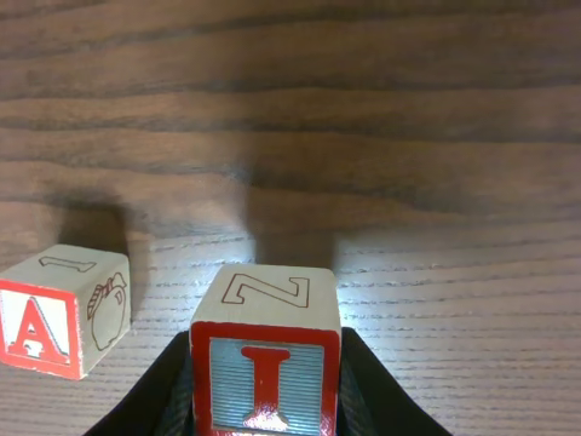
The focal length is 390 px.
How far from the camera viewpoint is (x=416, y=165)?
115mm

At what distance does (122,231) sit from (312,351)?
0.09 meters

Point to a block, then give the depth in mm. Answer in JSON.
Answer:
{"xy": [57, 310], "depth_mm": 107}

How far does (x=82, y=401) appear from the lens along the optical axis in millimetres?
155

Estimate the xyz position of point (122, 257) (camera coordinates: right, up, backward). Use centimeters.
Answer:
(-5.8, -1.4, -13.1)

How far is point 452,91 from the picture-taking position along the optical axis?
0.11 metres

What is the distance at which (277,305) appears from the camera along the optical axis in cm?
8.5

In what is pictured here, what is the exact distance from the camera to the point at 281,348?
0.253ft

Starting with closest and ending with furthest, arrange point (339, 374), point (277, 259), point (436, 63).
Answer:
1. point (339, 374)
2. point (436, 63)
3. point (277, 259)

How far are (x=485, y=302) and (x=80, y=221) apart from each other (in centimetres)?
13.5

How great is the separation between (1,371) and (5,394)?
12 millimetres

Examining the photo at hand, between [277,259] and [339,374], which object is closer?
[339,374]

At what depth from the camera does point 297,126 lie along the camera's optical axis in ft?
0.38

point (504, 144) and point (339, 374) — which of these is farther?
point (504, 144)

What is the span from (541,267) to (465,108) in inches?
2.02

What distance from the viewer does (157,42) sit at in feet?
0.37

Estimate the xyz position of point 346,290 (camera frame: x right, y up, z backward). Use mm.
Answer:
(18, -23, -128)

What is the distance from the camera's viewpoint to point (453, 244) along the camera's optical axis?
0.12 metres
